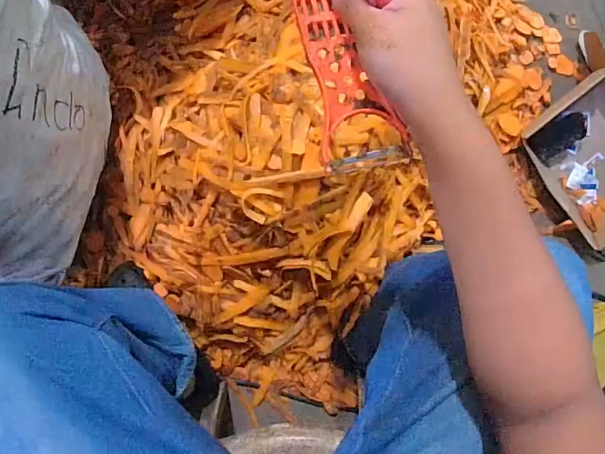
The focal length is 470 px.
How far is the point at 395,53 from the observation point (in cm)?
23.5

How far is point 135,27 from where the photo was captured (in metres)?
0.746

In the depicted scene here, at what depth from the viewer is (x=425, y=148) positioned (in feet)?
0.854

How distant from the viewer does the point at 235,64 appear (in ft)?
2.006

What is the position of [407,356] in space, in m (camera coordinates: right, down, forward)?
(0.094, 0.117, 0.406)

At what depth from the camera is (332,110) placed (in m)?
0.274

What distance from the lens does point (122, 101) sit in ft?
2.452

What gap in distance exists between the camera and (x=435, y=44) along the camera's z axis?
0.782ft

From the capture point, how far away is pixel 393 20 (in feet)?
0.768

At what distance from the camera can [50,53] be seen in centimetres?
44.3
